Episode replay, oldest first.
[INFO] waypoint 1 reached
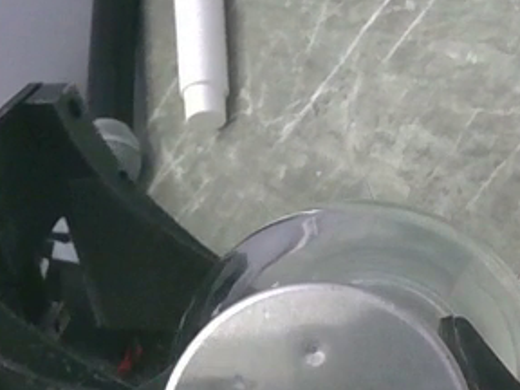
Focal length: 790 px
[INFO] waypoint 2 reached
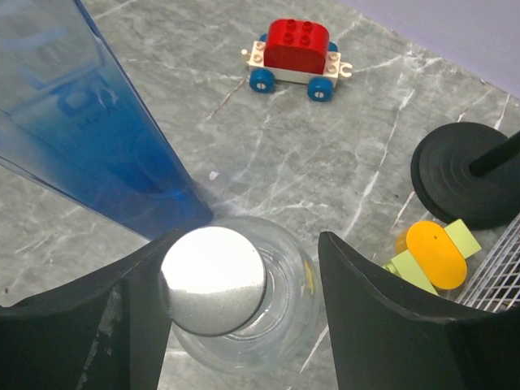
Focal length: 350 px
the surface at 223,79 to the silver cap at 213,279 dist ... 34.1 centimetres
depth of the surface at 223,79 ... 40.5 centimetres
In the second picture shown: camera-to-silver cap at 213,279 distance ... 10.5 centimetres
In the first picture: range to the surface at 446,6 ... 37.1 centimetres
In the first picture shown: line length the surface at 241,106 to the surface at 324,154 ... 10.4 centimetres
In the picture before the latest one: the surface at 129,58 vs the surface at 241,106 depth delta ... 13.4 centimetres
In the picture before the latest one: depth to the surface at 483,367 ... 10.8 centimetres
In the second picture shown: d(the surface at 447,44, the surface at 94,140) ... 39.8 centimetres
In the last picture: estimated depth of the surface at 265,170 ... 37.2 centimetres
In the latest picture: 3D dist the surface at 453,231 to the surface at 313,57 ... 21.3 centimetres
